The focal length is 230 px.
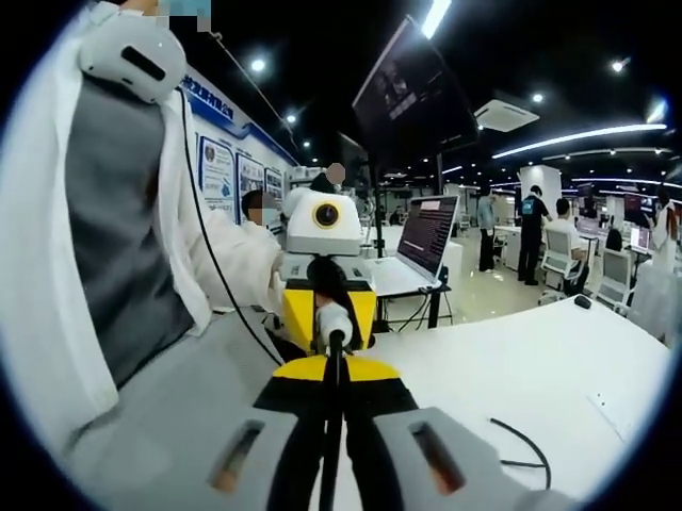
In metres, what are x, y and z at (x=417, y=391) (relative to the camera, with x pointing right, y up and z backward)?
(0.153, -0.271, -0.377)

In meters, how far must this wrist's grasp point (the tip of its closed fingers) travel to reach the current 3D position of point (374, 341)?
0.48

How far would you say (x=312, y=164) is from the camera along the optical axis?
4.71m

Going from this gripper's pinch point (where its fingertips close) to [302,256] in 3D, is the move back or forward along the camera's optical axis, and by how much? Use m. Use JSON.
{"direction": "forward", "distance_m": 0.108}

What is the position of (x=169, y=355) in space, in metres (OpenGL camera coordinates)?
(-0.182, -0.104, -0.170)

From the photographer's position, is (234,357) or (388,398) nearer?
(388,398)

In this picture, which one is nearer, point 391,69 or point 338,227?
point 338,227

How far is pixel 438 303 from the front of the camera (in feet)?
2.44

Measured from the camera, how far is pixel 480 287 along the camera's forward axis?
2.75m

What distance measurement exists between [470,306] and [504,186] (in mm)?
4518

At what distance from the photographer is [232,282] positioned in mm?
292

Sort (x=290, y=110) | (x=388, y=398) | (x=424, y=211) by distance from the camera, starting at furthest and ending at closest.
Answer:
(x=290, y=110), (x=424, y=211), (x=388, y=398)

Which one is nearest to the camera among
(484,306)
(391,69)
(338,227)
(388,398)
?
(388,398)

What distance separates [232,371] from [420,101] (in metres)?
0.70

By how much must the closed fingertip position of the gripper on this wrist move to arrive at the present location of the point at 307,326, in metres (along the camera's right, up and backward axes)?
(-0.025, 0.018, -0.010)

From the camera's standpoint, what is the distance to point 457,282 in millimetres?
1937

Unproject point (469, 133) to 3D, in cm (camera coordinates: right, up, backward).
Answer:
(27.9, 26.9, -37.7)

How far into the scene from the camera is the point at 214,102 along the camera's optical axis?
200.0cm

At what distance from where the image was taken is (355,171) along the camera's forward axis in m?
1.54

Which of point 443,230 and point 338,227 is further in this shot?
point 443,230

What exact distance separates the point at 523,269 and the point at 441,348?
3.45 m

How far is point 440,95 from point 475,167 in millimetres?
5637

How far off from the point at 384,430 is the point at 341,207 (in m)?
0.21

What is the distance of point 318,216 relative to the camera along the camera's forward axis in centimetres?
22.8

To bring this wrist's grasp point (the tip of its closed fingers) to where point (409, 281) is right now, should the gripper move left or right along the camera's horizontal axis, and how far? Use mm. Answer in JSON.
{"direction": "right", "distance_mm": 186}

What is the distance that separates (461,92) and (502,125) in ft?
11.87

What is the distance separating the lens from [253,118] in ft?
9.87
